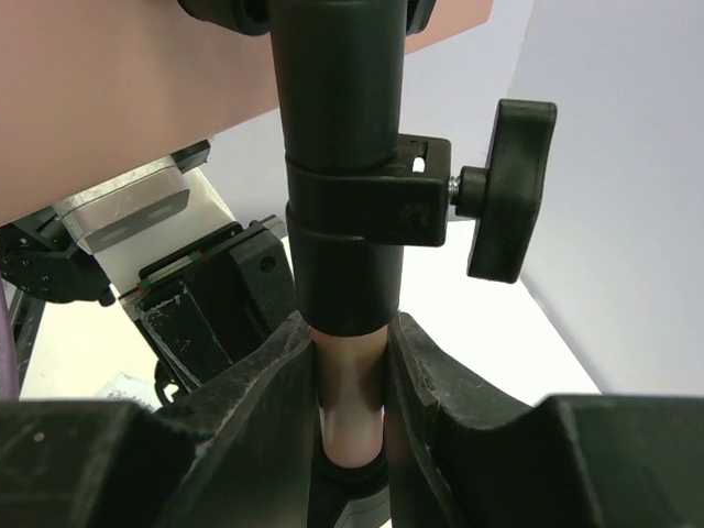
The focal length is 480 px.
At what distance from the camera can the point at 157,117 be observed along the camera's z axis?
108 mm

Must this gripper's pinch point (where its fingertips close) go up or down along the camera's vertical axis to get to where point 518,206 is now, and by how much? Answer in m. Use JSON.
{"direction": "up", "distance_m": 0.029}

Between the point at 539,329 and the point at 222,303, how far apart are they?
60.1 centimetres

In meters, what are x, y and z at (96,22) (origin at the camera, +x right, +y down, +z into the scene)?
(-0.047, -0.045, 0.088)

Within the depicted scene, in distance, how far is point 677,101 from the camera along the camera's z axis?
495mm

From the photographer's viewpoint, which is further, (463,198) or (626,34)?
(626,34)

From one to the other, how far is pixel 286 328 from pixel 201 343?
9.7 cm

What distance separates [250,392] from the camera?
3.30 inches

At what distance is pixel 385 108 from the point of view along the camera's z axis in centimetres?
8.2

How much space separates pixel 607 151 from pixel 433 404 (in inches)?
24.50

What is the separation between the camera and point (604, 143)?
0.596 meters

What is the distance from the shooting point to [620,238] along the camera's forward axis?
0.584 meters

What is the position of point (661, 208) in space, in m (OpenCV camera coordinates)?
(0.346, -0.062, 0.524)

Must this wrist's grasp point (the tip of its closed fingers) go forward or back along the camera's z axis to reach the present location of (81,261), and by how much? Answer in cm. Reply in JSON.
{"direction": "forward", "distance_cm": 13.4}

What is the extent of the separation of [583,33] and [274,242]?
59.6 cm

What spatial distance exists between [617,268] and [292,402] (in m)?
0.607

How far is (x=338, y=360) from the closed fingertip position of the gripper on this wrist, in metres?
0.037

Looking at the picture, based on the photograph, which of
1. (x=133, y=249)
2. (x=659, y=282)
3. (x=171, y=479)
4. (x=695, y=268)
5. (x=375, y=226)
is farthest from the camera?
(x=659, y=282)

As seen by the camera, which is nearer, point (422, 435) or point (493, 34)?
point (422, 435)

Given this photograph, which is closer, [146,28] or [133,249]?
[146,28]

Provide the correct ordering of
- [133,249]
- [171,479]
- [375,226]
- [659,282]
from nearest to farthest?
[171,479] < [375,226] < [133,249] < [659,282]

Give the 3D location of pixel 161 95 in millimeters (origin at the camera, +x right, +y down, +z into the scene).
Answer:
(-42, -37, 105)

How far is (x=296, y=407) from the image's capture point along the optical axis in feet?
0.327

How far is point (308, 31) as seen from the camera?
7.3 centimetres

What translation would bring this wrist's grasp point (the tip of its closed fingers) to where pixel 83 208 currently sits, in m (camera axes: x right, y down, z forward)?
(-0.091, -0.037, 0.014)

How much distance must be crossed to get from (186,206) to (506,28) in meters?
0.678

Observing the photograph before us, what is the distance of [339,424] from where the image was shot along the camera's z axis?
4.92 inches
